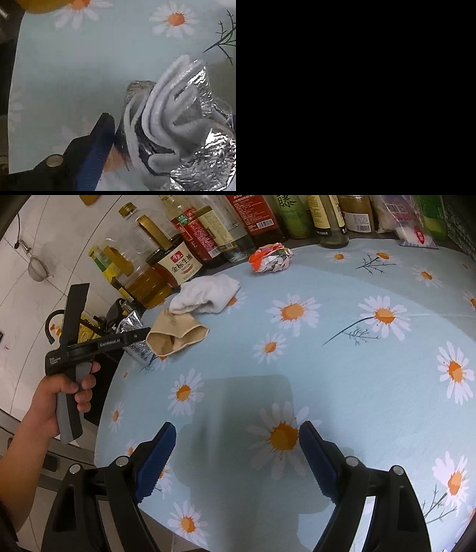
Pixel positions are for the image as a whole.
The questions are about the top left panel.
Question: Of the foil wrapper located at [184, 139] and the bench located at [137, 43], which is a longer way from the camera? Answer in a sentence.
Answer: Comparing the foil wrapper located at [184, 139] with the bench located at [137, 43], the object at greater depth is the bench.

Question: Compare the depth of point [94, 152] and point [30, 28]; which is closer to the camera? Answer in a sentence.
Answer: Looking at point [94, 152] and point [30, 28], what sits nearer the lens is point [94, 152].

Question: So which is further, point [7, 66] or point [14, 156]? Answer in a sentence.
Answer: Of point [7, 66] and point [14, 156], the camera is farther from point [7, 66].

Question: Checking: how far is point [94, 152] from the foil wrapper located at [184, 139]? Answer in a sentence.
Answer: The straight-line distance between point [94, 152] and the foil wrapper located at [184, 139] is 39 mm.

